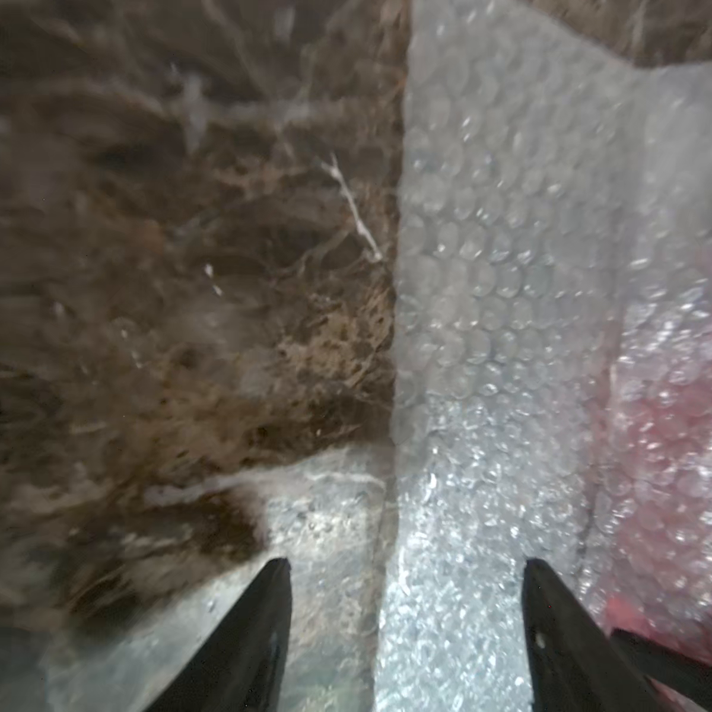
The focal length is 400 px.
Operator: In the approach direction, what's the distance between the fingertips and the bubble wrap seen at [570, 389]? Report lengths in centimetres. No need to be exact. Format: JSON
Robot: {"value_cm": 7}
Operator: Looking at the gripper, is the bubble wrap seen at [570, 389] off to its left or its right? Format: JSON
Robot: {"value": "right"}
